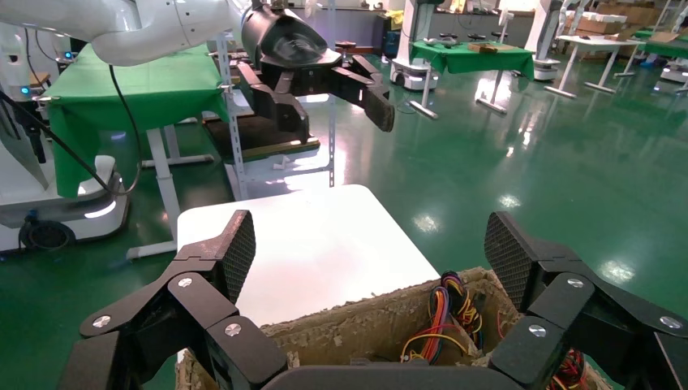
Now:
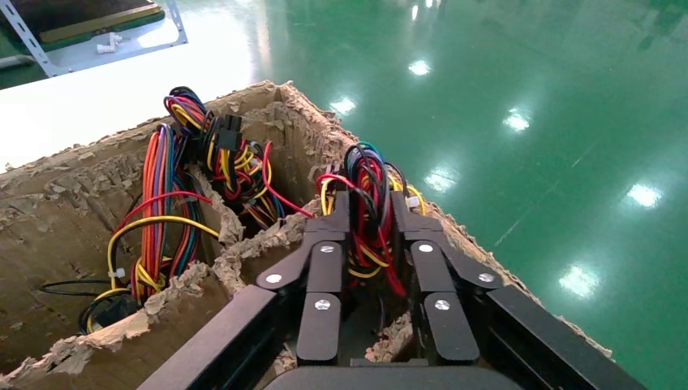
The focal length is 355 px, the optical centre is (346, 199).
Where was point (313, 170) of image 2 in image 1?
[503, 323]
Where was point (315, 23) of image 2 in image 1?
[425, 160]
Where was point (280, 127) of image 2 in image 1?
[482, 292]
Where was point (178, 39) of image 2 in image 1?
[328, 165]
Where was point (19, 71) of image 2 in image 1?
[202, 167]
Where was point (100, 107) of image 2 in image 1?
[302, 225]
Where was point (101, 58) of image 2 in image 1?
[274, 173]
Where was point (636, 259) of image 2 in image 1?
out of view
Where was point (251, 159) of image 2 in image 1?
[472, 310]
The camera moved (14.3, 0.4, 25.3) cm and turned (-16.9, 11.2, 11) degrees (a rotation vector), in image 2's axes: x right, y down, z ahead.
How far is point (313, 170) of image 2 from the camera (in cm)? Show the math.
Match in image 1: (503, 323)
Lens distortion: small
Without the rotation = (503, 323) rotated by (16.9, -11.2, -11) degrees = (430, 188)
Shift in x = 430 - 313 = 117 px
Pixels from centre = 430 - 346 = 84 px
Depth = (focal length * move right - pixels from centre * move ahead) / shift = (355 * 14.3 - 84 * 25.3) / 117 = (5076.5 - 2125.2) / 117 = 2951.3 / 117 = 25.2 cm
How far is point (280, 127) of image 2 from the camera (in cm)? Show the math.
Match in image 1: (482, 292)
Lens distortion: small
Without the rotation = (482, 292) rotated by (16.9, -11.2, -11) degrees = (409, 164)
Shift in x = 409 - 280 = 129 px
Pixels from centre = 409 - 346 = 63 px
Depth = (focal length * move right - pixels from centre * move ahead) / shift = (355 * 14.3 - 63 * 25.3) / 129 = (5076.5 - 1593.9) / 129 = 3482.6 / 129 = 27.0 cm
